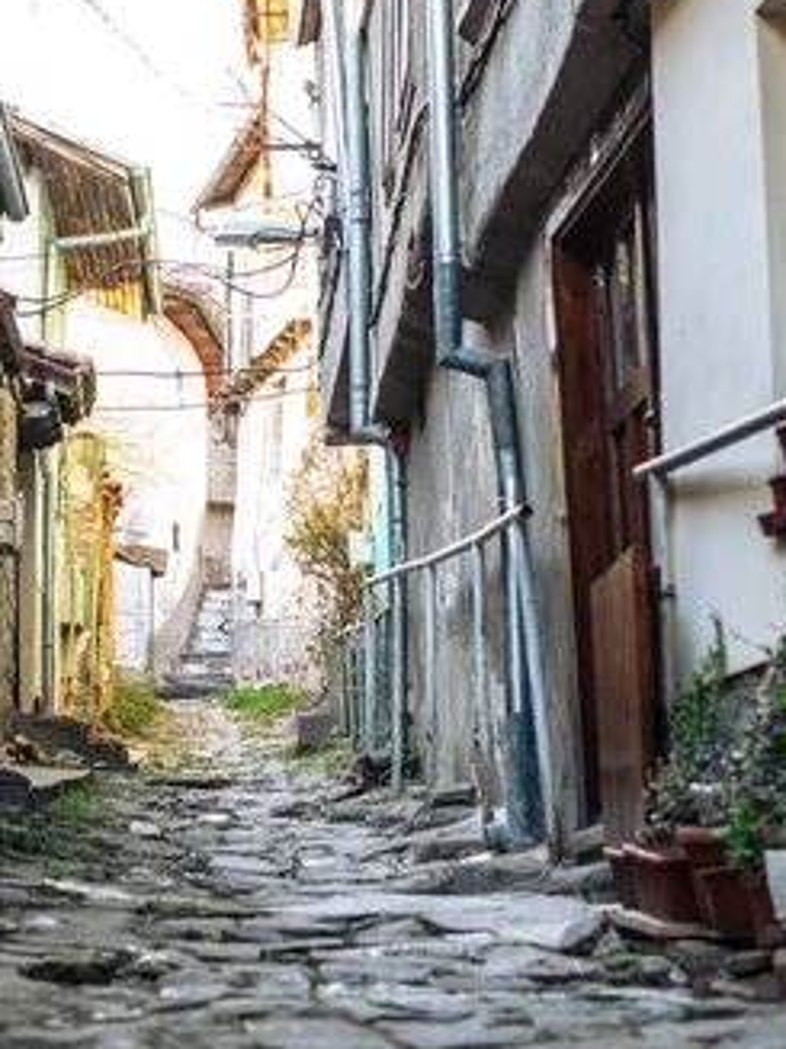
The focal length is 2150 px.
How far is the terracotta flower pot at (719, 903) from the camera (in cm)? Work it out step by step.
Opposite edges: (715, 865), (731, 941)
True size ~ 16.0 cm
Size in the image = sqrt((731 - 715)**2 + (941 - 865)**2) = 78 px
Distance = focal length * true size / size in the image = 2150 * 16.0 / 78 = 441.0 cm
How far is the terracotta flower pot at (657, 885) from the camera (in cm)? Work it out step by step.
Opposite edges: (664, 845), (664, 922)
True size ~ 16.7 cm
Size in the image = 922 - 845 = 77 px
Distance = focal length * true size / size in the image = 2150 * 16.7 / 77 = 466.3 cm
